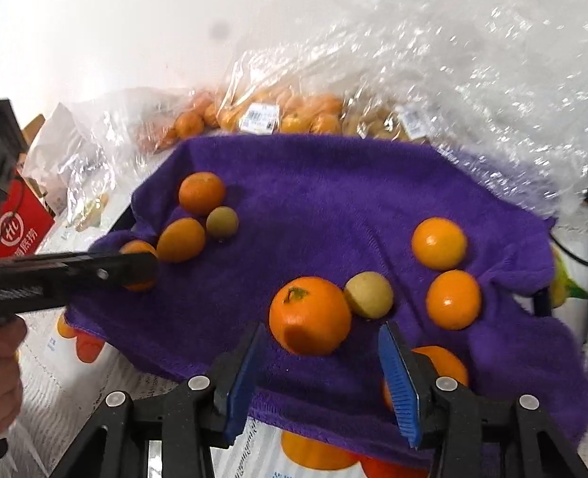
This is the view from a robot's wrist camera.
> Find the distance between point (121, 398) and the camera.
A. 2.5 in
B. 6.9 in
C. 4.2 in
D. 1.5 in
A
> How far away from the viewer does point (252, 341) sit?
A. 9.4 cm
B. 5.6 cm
A
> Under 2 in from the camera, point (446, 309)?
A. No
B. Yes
A
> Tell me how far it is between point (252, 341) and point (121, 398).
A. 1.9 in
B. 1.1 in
A
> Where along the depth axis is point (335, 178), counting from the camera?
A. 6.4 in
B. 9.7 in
B
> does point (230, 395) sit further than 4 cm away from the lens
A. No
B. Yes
B
